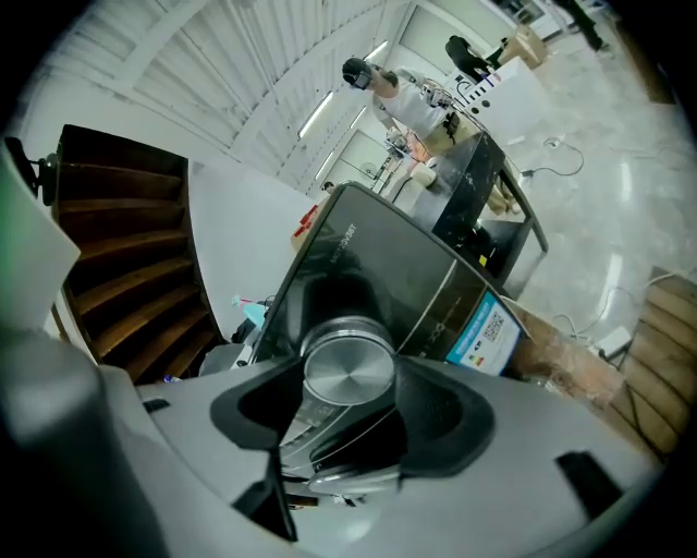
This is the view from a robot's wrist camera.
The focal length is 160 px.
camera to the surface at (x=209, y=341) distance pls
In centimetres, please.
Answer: 135.3cm
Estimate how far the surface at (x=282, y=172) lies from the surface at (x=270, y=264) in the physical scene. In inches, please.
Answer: 122.4in
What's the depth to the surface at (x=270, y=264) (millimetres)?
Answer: 1490mm
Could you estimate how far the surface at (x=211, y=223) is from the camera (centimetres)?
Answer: 127.1cm
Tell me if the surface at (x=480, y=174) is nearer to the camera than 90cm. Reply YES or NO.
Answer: YES
